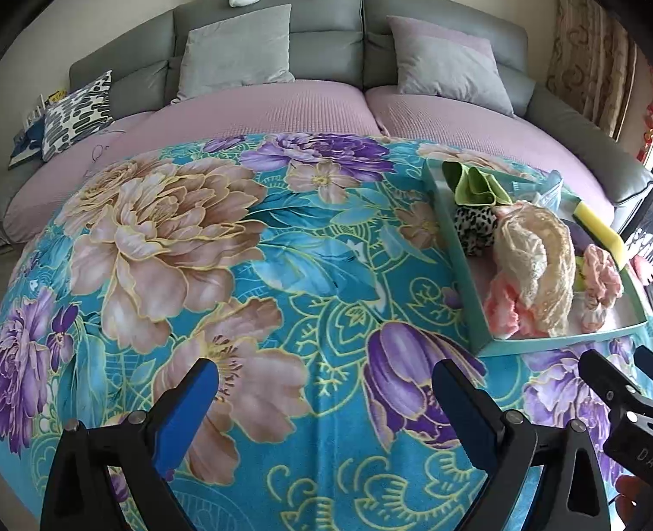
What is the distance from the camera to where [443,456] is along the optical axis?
12.1cm

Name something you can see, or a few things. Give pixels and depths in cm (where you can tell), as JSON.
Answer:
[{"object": "green cloth", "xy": [475, 184], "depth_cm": 20.9}, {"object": "pink scrunchie-like cloth", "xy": [601, 279]}, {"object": "yellow sponge", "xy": [596, 225]}, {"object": "teal tray", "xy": [553, 342]}, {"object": "pink striped towel", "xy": [503, 312], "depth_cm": 14.7}, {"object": "blanket", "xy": [238, 271], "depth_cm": 20.9}]

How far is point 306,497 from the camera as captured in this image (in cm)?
10.7

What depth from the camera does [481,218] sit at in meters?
0.19

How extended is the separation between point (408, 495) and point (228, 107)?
702mm

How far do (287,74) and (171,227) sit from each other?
2.285 ft

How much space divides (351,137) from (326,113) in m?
0.14

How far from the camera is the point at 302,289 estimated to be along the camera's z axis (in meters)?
0.20

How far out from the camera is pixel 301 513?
9.9 centimetres

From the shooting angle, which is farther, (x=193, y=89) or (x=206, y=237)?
(x=193, y=89)

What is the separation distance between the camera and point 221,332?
177mm

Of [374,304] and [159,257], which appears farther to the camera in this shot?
[159,257]

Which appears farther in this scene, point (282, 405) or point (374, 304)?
point (374, 304)

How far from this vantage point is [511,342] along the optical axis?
141 mm

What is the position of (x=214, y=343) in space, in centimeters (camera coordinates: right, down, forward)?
(-8.0, 5.5, 17.1)

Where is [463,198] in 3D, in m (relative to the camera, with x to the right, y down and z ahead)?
(0.122, -0.062, 0.210)

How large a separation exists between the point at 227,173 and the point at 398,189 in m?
0.21

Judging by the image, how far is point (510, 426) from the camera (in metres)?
0.06
